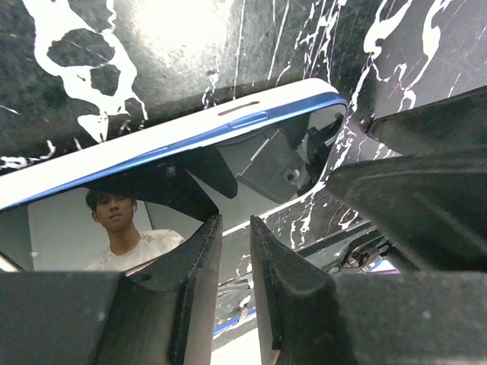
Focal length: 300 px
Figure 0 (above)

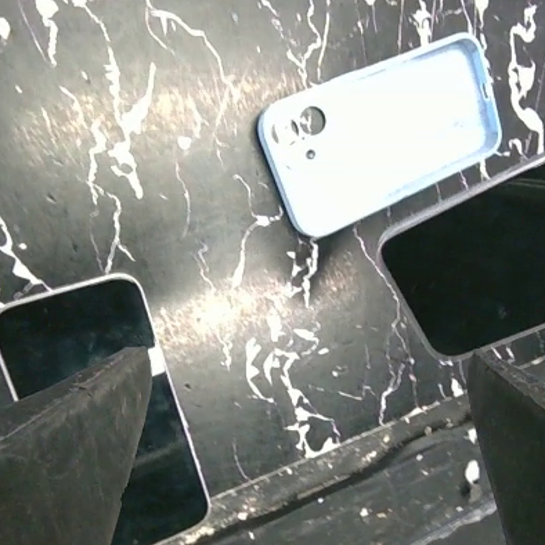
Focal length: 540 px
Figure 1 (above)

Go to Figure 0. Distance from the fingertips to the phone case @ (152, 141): 63 millimetres.
